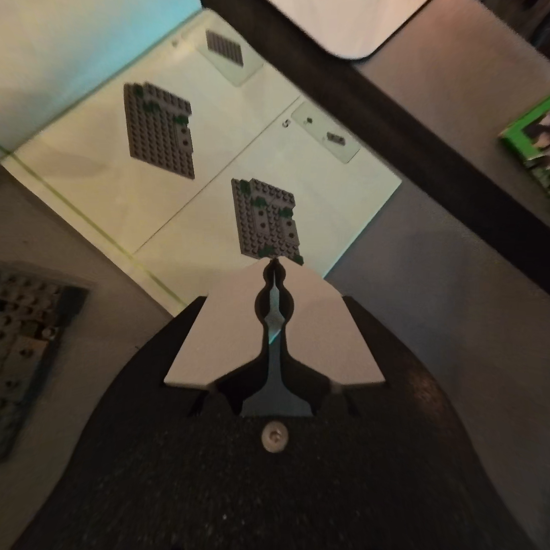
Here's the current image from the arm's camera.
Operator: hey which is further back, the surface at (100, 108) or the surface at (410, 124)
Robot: The surface at (410, 124) is more distant.
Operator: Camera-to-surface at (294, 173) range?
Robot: Around 16.3 centimetres.
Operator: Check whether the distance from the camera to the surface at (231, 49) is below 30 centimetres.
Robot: Yep
